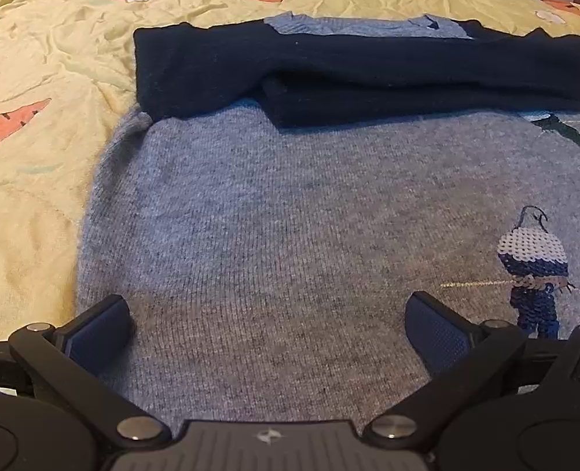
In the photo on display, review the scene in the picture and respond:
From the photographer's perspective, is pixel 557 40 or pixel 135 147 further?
pixel 557 40

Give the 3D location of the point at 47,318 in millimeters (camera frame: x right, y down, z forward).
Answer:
(-89, 33, 141)

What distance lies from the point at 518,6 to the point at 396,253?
23.36 inches

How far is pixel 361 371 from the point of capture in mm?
133

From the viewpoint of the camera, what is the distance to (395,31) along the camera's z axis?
389mm

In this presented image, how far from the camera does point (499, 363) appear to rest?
8.0 cm

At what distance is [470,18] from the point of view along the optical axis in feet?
1.498

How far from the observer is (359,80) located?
25.1 centimetres

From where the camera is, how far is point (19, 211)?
0.179m

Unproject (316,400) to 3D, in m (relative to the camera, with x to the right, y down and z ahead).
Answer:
(0.008, 0.050, 0.125)

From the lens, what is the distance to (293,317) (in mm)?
147

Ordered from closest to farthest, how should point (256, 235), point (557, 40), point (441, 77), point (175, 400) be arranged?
point (175, 400) → point (256, 235) → point (441, 77) → point (557, 40)

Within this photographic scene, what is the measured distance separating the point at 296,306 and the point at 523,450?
0.340 ft

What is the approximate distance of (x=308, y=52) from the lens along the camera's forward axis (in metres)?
0.261

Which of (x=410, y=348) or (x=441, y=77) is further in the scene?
(x=441, y=77)

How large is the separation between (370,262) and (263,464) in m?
0.119

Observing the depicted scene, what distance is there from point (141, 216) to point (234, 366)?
84 mm

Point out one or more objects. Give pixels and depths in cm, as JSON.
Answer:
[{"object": "grey knit sweater", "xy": [304, 228], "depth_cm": 17.8}]
